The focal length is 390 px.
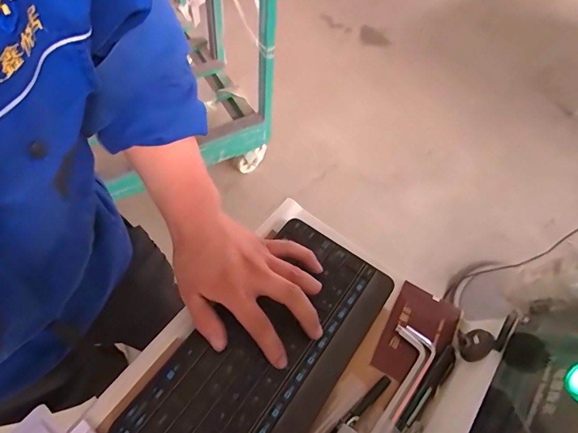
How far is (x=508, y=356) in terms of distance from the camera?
370mm

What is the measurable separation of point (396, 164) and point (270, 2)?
120.7 cm

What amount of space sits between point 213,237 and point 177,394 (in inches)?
5.68

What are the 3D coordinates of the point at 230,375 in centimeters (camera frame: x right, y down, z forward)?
(-5.4, 14.7, 36.5)

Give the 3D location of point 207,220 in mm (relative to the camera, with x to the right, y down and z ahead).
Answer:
(-80, 4, 380)

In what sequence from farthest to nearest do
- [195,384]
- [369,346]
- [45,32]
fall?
[369,346], [195,384], [45,32]

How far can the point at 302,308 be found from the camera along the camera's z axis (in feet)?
1.209

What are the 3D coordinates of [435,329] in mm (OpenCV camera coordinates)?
(152, 118, 426)

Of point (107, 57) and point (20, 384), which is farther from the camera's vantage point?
point (20, 384)

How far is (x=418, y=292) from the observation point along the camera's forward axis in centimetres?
45.1

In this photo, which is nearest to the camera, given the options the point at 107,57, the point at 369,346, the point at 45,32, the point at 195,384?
the point at 45,32

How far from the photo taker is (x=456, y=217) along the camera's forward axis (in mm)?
1656

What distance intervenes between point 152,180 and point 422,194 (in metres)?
1.526

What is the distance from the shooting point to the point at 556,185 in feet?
5.599

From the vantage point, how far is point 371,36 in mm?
2227

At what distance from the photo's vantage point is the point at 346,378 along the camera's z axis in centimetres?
38.9

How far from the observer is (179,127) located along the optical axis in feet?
1.243

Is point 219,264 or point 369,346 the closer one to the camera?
point 219,264

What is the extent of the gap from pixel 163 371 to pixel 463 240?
1.462 m

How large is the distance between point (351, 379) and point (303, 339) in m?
0.058

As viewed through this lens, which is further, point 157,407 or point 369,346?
point 369,346

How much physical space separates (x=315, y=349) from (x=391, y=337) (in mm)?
87

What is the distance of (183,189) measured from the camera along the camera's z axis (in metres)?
0.380
